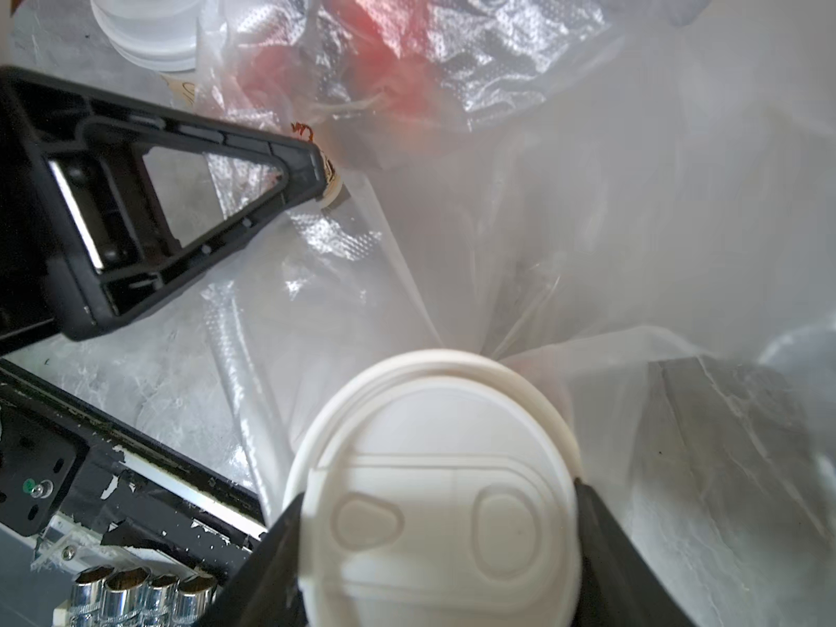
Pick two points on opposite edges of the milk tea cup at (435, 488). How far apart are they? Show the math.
Physical size ≈ 6.7 cm
Edges: (286, 488), (574, 488)
Size in pixels = 574 - 286 = 288 px
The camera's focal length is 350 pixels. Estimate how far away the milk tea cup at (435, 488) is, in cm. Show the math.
Distance from the camera = focal length · physical size / size in pixels = 350 · 6.7 / 288 = 8.1 cm
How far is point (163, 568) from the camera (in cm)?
27.2
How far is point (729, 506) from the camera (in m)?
0.255
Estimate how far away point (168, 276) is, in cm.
11.0
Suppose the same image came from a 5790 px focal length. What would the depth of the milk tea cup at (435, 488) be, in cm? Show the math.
Distance from the camera = focal length · physical size / size in pixels = 5790 · 6.7 / 288 = 134.7 cm
